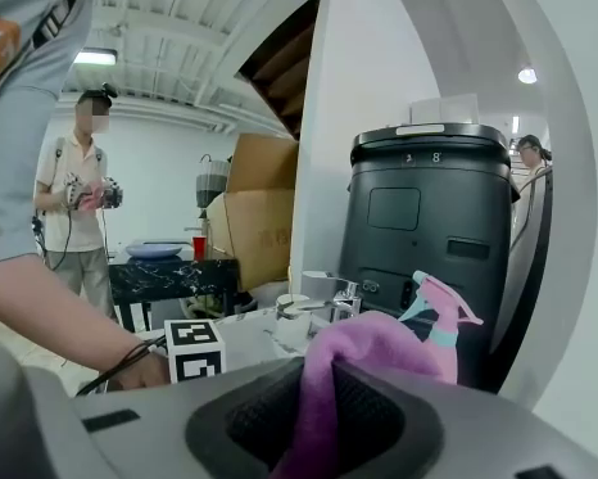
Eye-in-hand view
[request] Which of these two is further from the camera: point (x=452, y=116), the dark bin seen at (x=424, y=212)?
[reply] Point (x=452, y=116).
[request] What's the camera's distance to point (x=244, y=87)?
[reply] 211.5 cm.
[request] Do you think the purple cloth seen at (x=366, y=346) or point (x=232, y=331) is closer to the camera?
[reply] The purple cloth seen at (x=366, y=346).
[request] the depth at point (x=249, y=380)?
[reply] 7.0 cm.
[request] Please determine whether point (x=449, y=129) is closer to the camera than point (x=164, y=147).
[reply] Yes.
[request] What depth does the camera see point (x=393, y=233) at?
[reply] 53.1 cm.
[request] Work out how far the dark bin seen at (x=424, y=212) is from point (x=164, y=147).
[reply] 352.2 cm.
